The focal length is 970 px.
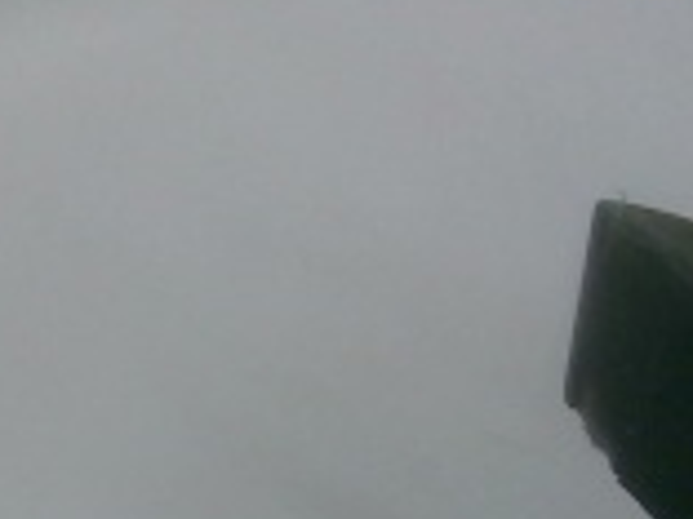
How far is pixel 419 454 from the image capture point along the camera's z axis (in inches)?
9.52

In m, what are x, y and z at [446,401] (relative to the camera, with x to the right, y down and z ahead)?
(0.023, 0.035, 0.252)

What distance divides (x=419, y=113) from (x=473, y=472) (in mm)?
133

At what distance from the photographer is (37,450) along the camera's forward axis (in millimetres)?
240

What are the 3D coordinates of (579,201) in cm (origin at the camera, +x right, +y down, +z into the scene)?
(6.5, -1.7, 29.9)

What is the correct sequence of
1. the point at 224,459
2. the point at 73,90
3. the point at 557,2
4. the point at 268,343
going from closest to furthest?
the point at 224,459, the point at 268,343, the point at 73,90, the point at 557,2

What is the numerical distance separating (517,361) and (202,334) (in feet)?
0.268

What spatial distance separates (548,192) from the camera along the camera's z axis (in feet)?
0.989

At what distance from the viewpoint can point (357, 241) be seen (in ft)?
0.949

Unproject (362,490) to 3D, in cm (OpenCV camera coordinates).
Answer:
(0.2, 5.4, 23.5)

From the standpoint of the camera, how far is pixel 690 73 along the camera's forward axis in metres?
0.338

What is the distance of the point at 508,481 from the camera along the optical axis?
0.237 meters

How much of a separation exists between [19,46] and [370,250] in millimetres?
175

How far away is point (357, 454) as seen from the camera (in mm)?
241

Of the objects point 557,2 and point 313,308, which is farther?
point 557,2

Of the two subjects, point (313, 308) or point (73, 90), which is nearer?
point (313, 308)

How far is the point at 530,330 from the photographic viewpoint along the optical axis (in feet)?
0.878

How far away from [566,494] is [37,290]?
0.151 meters

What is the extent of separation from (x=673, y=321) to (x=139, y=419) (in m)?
0.181

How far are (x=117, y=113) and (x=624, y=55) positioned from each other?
0.173 meters

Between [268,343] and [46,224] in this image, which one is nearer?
[268,343]

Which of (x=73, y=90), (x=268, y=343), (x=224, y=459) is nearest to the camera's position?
(x=224, y=459)

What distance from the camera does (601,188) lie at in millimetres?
303
